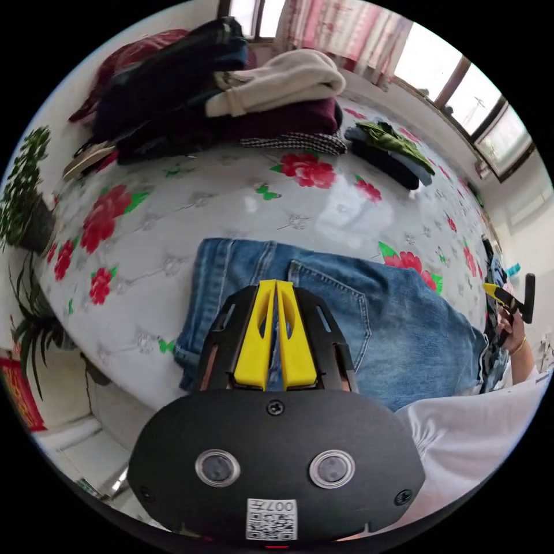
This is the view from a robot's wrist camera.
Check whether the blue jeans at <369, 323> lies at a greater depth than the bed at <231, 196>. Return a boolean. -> False
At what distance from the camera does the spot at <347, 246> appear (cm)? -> Roughly 27cm.
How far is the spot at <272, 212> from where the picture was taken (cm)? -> Somewhere near 27cm.
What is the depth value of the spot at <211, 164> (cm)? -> About 29cm.
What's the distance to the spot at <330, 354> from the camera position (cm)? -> I'd say 7cm.
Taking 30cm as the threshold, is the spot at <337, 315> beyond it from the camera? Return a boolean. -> False
